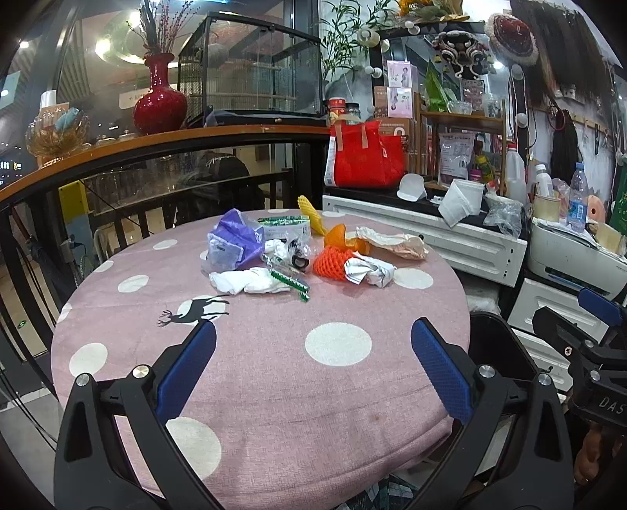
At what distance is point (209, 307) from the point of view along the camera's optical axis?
0.296 m

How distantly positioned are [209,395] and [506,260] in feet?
2.433

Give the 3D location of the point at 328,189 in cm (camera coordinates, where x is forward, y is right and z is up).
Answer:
(95.4, 5.6, 26.0)

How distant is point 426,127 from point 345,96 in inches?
21.58

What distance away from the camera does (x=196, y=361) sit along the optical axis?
0.289ft

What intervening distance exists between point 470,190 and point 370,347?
1.901 ft

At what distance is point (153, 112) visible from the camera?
23.91 inches

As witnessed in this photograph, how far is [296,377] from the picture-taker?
198mm

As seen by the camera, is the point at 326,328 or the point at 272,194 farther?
the point at 272,194

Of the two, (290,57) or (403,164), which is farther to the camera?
(290,57)

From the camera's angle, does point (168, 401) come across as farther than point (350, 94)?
No

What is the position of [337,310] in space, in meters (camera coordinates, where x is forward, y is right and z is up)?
(0.291, 0.028, -0.071)

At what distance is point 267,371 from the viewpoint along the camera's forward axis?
0.204 meters

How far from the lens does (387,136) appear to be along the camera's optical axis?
819mm

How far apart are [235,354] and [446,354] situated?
206 millimetres

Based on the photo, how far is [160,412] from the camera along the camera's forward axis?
0.175 feet

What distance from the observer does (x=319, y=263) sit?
1.163 ft

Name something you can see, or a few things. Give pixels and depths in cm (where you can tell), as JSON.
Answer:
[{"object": "beige wrapper", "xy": [394, 243], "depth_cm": 36.9}, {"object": "purple bag", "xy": [234, 241], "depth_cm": 39.6}, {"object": "wooden ledge", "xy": [156, 144], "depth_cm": 48.5}, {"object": "yellow foam net", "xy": [309, 214]}, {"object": "pink dotted cloth", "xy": [274, 372], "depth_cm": 20.3}]
